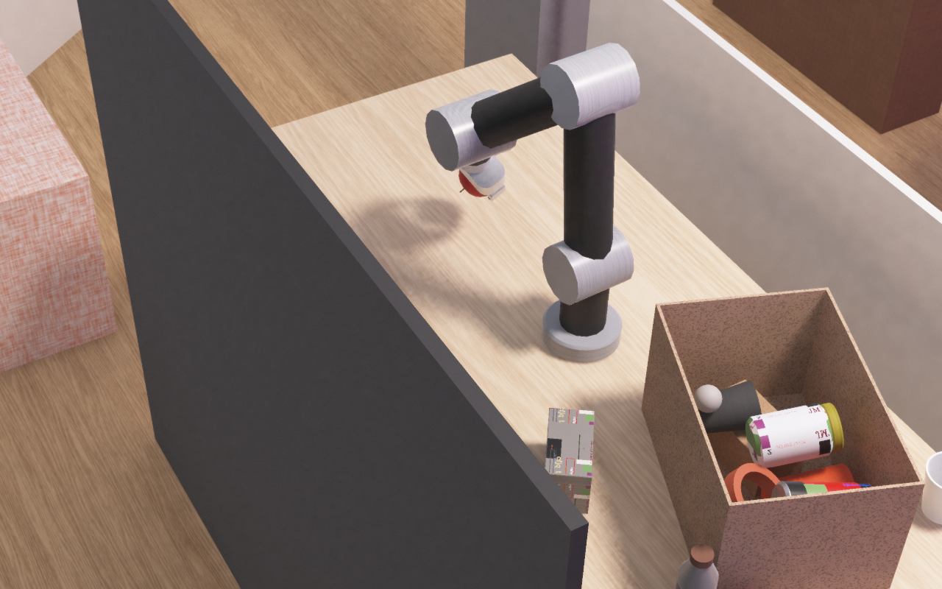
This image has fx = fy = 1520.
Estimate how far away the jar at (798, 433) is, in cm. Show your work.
Actual size ≈ 12.9 cm
Opposite edges: (747, 444), (840, 425)
Size in the image = √((840 - 747)² + (444 - 425)²) = 95 px
Depth = focal length · actual size / size in the image = 1520 · 12.9 / 95 = 206.4 cm
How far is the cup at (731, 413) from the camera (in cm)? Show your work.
Actual size ≈ 6.0 cm
Opposite edges: (723, 390), (737, 429)
Size in the image = √((737 - 723)² + (429 - 390)²) = 41 px
Depth = focal length · actual size / size in the image = 1520 · 6.0 / 41 = 222.4 cm
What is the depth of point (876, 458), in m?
2.085
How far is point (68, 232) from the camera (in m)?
3.213
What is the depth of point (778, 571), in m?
2.025
